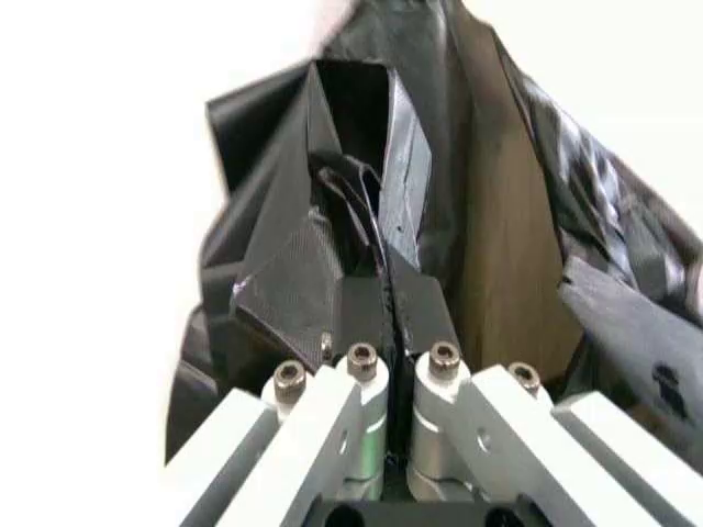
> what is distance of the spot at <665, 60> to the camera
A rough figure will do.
about 34 centimeters
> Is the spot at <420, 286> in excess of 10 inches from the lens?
no
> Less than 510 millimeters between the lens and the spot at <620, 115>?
yes
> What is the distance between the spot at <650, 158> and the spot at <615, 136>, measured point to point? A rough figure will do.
about 7 centimeters
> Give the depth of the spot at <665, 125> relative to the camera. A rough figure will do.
about 37 centimeters
